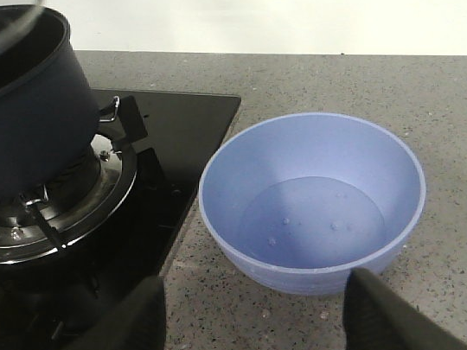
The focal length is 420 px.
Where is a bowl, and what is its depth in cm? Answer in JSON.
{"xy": [311, 196], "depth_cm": 34.6}
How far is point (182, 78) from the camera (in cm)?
53.0
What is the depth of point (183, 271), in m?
0.33
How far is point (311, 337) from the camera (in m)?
0.28
